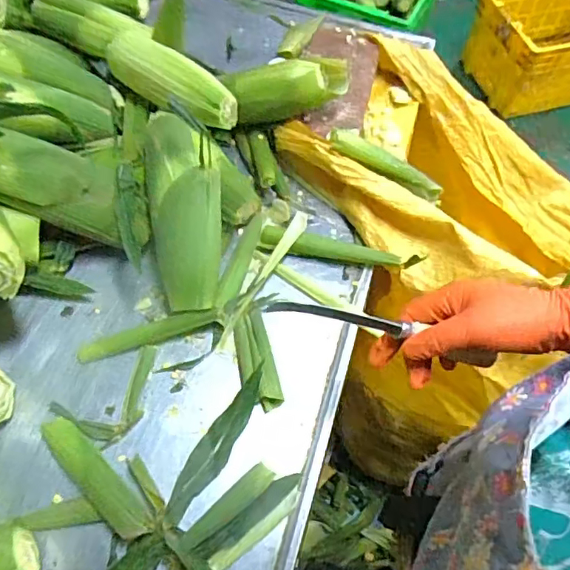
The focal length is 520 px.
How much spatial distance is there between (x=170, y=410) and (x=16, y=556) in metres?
0.187

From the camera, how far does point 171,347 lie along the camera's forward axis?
0.596m

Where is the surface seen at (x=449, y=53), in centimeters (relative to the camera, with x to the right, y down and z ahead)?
(64.9, -91.5, 206.3)

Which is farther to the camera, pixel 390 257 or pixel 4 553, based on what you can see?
pixel 390 257

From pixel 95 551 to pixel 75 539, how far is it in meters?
0.023

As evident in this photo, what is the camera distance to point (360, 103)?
0.729 metres

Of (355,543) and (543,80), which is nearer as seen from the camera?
(355,543)

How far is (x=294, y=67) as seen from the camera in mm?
639

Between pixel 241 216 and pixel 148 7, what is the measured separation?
1.431 ft

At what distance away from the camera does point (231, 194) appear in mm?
630

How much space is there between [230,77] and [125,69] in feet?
0.448

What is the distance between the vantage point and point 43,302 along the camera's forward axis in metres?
0.621

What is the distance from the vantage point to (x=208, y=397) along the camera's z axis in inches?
22.39

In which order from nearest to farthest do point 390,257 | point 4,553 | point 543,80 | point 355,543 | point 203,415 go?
point 4,553 < point 203,415 < point 390,257 < point 355,543 < point 543,80

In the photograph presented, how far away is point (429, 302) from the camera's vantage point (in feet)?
1.440

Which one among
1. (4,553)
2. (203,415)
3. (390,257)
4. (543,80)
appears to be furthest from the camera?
(543,80)

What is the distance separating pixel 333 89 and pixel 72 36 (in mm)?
364

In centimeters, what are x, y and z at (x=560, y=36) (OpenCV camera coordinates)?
(106.5, -96.0, 202.0)

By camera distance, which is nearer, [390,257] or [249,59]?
[390,257]

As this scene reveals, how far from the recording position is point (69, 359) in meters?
0.589

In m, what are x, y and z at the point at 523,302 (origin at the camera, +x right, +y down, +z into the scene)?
(0.185, 0.014, 0.404)

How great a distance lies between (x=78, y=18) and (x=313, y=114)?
336 millimetres

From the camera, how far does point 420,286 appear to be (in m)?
0.636
